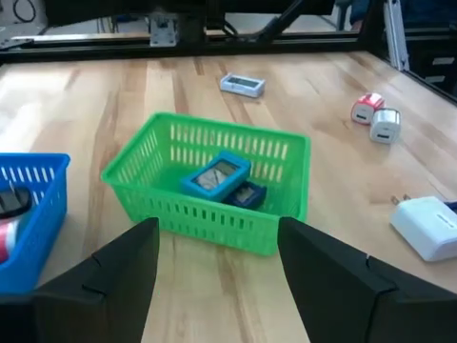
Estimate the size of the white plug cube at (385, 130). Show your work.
Real size ≈ 4.2 cm
Endpoints: (385, 109), (385, 143)
Size in the image = 143 − 109 = 34 px
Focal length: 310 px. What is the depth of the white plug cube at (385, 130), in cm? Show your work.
Depth = focal length × real size ÷ size in the image = 310 × 4.2 ÷ 34 = 38.3 cm
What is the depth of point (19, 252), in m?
0.190
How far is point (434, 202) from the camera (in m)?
0.252
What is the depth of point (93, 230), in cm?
26.6
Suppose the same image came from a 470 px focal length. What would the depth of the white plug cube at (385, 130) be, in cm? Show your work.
Depth = focal length × real size ÷ size in the image = 470 × 4.2 ÷ 34 = 58.1 cm
